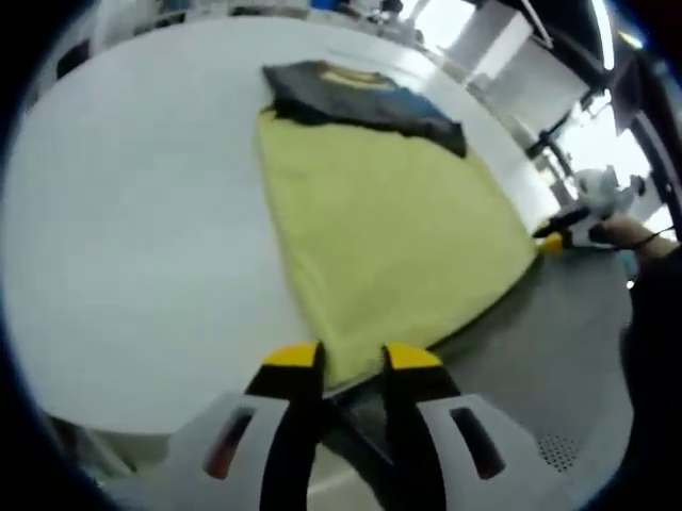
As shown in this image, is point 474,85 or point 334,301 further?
point 474,85

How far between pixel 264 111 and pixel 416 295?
0.747ft

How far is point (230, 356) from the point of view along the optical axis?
103 mm

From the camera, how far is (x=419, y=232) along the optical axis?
0.629 ft

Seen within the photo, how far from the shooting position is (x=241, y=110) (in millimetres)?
188

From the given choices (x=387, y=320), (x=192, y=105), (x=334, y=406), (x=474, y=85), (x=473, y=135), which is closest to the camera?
(x=334, y=406)

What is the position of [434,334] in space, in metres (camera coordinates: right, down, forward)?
(0.063, 0.064, 0.152)

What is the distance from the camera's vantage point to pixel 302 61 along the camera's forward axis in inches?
11.73

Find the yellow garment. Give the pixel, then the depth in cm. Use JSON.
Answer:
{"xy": [389, 229], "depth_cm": 18.1}

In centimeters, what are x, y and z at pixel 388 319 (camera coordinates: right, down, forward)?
(2.6, 4.7, 14.6)

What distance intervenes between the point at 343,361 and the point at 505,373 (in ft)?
0.578

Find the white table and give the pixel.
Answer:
[129,212]

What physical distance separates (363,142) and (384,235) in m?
0.115

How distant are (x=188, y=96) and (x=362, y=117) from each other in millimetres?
224

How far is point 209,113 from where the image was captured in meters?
0.172

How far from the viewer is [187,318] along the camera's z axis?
0.332 feet

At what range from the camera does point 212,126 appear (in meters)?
0.166

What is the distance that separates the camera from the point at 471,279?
19.2cm

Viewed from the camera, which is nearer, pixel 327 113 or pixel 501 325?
pixel 501 325
